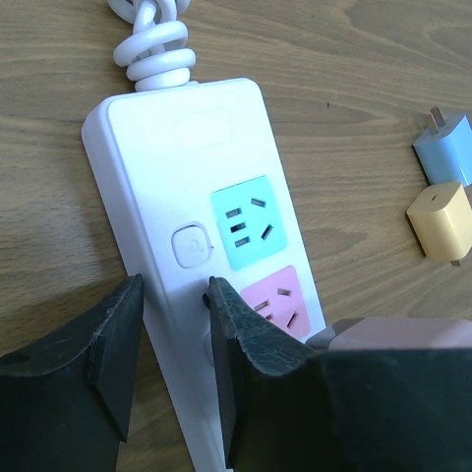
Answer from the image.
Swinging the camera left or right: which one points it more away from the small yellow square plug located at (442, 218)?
left
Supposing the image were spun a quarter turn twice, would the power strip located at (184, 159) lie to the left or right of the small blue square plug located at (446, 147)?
right
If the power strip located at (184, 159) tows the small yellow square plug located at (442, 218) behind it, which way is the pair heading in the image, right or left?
left
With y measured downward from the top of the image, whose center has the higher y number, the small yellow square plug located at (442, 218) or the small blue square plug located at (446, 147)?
the small yellow square plug
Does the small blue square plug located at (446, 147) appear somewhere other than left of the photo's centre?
yes
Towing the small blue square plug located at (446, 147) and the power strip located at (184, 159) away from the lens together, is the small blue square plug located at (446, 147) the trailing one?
no
